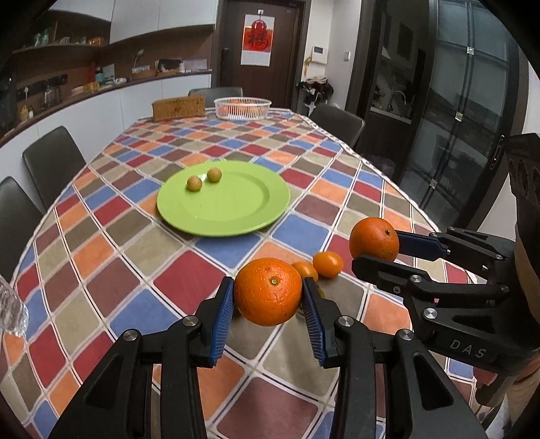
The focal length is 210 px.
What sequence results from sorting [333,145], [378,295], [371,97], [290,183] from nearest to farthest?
[378,295] < [290,183] < [333,145] < [371,97]

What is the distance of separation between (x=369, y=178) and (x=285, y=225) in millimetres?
326

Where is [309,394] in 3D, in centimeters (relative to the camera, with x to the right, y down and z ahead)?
(3.8, 15.1, 14.3)

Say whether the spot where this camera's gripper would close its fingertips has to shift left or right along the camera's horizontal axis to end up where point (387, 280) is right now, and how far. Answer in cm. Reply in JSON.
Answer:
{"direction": "right", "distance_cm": 7.3}

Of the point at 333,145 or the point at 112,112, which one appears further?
the point at 112,112

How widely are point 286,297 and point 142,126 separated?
1.012 meters

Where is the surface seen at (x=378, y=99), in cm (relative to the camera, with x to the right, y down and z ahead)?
(136.5, -160.9, 193.0)

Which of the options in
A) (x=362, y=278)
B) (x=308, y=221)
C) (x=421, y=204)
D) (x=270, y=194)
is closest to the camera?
(x=362, y=278)

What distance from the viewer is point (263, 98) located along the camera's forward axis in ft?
7.030

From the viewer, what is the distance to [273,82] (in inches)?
79.72

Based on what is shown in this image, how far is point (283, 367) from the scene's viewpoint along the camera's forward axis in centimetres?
16.4

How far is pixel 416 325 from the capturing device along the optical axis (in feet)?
0.248

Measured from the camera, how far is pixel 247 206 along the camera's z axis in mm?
333

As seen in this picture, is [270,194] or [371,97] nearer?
[270,194]

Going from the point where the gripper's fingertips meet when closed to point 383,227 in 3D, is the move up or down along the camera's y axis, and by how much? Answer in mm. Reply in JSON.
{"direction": "up", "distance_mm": 36}

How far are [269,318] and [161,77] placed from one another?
212.7 centimetres

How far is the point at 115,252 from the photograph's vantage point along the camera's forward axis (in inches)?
9.42

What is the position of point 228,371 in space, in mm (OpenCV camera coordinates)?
(-36, 130, 156)

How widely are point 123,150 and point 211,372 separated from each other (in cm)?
67.6

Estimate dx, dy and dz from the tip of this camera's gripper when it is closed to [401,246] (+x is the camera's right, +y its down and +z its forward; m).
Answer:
(0.110, -0.021, 0.015)

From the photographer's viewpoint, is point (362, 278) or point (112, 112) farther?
point (112, 112)

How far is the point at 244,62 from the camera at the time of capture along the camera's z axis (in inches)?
69.91

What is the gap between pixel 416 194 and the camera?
121.7cm

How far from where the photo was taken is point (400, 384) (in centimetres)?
4.5

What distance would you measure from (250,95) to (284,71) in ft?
1.697

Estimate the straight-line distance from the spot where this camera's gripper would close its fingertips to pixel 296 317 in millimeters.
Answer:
100

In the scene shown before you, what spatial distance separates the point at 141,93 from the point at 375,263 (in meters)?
2.185
